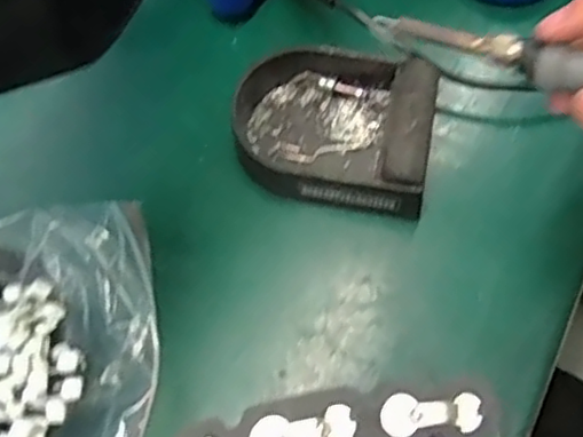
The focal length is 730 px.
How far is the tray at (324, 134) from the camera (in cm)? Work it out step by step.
Edges: (232, 134), (431, 134)
True span ≈ 10.1 cm
Span in pixels = 431 - 232 = 199 px
Distance = focal length × true span / span in pixels = 730 × 10.1 / 199 = 37.1 cm
